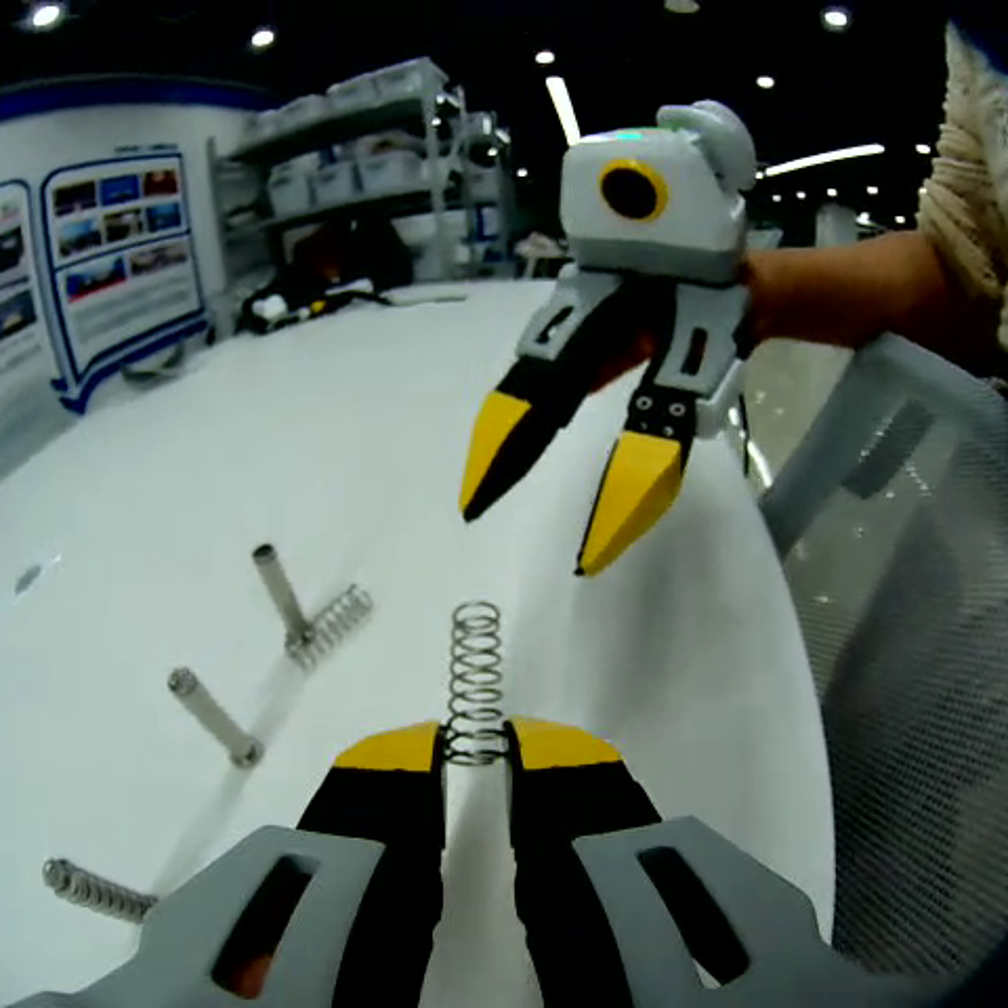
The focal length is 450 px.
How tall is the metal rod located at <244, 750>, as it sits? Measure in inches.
2.2 inches.
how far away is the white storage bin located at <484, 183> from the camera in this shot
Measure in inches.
103.1 inches.
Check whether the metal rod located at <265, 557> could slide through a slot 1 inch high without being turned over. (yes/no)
No.
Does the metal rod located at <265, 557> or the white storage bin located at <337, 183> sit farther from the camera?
The white storage bin.
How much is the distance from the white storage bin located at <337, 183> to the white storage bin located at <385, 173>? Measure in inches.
11.9 inches.
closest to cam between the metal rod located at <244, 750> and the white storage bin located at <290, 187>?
The metal rod.
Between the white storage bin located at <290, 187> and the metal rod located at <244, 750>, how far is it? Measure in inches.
112.2 inches.
